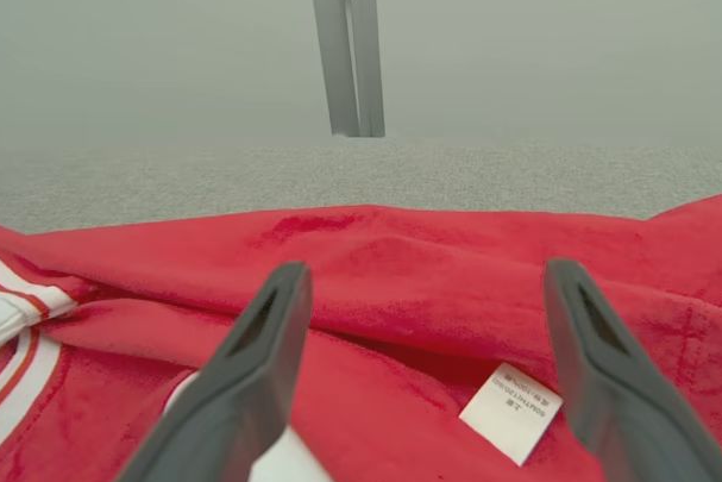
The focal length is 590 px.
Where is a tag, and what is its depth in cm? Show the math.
Pixel: (510, 414)
Edges: (489, 442), (536, 379)
Apparent size = √((536 − 489)² + (442 − 379)²) = 79 px
Actual size ≈ 2.8 cm
Depth = focal length × actual size ÷ apparent size = 590 × 2.8 ÷ 79 = 20.9 cm
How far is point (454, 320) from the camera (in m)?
0.213
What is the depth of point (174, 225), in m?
0.318
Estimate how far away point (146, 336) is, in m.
0.237
